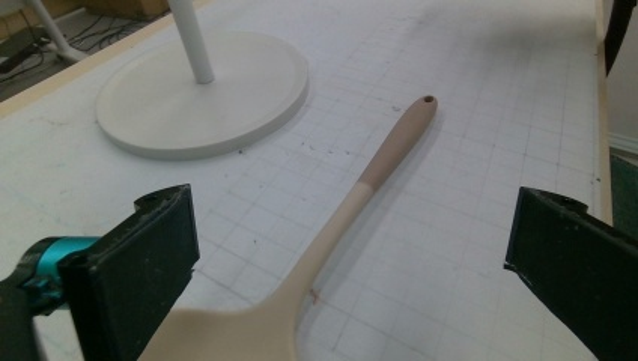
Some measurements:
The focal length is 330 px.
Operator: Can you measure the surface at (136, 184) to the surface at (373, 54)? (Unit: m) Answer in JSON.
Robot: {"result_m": 0.279}
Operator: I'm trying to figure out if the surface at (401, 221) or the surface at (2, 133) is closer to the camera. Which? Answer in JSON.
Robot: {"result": "surface at (401, 221)"}
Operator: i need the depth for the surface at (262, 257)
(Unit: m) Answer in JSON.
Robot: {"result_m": 0.210}
